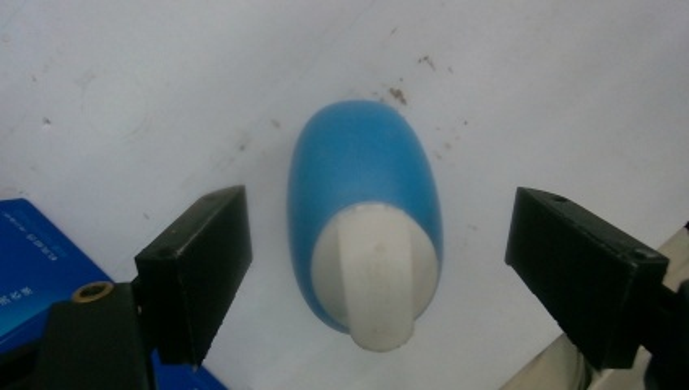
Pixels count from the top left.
> What depth would a depth sensor at the camera report for the point at (47,169)?
1. 16.7cm
2. 27.0cm
2
> Is the point at (530,252) further away from the camera than the point at (254,311)?
1. Yes
2. No
2
> Range to the point at (156,98)?
1. 17.3cm
2. 26.5cm
2
> Give the 3D distance separating the point at (47,169) and the point at (254,311).
1. 13.1cm
2. 28.8cm
3. 8.9cm
4. 19.4cm
4
